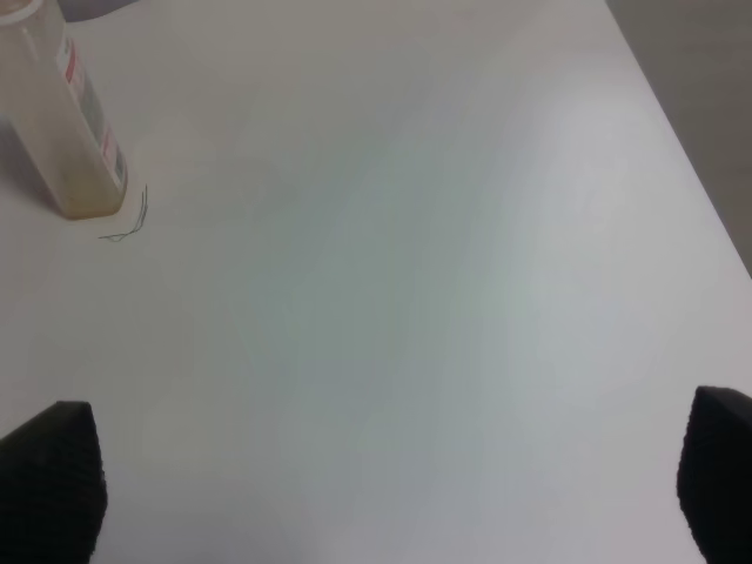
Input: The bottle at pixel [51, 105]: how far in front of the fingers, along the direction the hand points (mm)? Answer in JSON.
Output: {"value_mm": 312}
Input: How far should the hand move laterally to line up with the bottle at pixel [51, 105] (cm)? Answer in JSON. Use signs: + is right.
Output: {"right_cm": -18.4}
